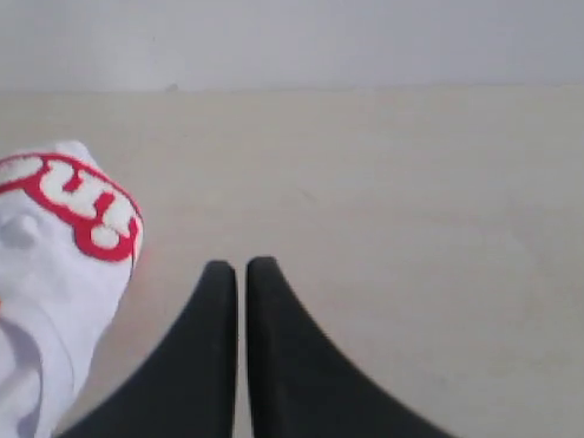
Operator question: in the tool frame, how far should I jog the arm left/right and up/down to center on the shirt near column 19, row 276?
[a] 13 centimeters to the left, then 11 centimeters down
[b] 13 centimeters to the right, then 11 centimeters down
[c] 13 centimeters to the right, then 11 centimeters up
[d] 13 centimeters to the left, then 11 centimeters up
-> a
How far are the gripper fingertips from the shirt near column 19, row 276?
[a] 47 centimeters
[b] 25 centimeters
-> b
